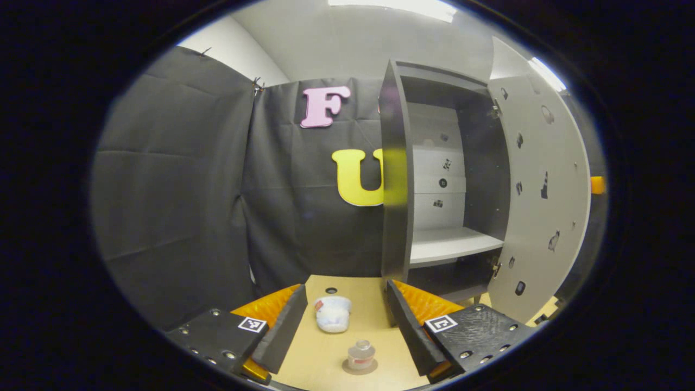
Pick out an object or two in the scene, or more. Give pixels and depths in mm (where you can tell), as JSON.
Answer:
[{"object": "visible shelf", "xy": [450, 244], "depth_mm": 464}, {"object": "small clear bottle", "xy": [360, 355]}, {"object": "tan tabletop", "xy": [320, 358]}, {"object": "cabinet", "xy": [434, 179], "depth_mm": 657}]

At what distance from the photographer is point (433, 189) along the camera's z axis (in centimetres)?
66.0

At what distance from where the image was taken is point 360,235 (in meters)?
0.85

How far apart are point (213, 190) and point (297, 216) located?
0.46 meters

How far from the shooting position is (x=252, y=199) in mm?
833

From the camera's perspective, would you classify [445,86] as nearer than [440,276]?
Yes

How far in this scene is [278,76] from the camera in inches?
62.74

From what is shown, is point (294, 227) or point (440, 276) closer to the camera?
point (440, 276)

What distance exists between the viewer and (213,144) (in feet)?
2.05

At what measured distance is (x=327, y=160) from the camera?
2.790 feet

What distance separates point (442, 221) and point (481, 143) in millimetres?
413

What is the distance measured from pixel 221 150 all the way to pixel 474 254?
1292 mm

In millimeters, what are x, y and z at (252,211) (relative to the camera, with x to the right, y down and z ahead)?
(-500, 80, 834)

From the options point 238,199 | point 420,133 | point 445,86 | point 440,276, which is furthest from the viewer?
point 238,199

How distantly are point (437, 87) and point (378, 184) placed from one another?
0.57 m

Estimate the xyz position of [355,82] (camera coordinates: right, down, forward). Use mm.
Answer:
(60, -835, 866)

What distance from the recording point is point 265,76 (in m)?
1.32

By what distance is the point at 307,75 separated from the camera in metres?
1.82
